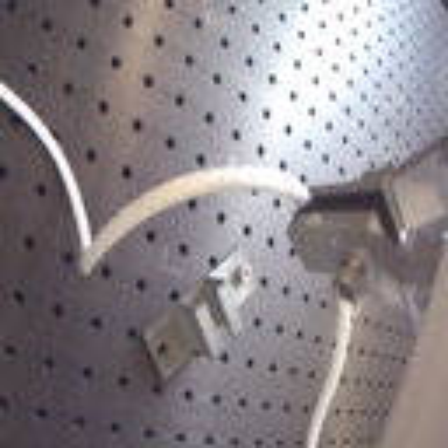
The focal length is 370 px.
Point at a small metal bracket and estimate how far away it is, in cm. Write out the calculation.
Location: (190, 327)
Opposite edges: (157, 365), (251, 277)
Size in pixels = sqrt((251 - 157)^2 + (365 - 277)^2) = 129 px
Real size: about 8.2 cm
Distance = focal length * real size / size in pixels = 370 * 8.2 / 129 = 23.5 cm
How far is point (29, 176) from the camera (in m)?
0.189
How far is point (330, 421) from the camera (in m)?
0.333
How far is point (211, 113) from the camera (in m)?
0.260
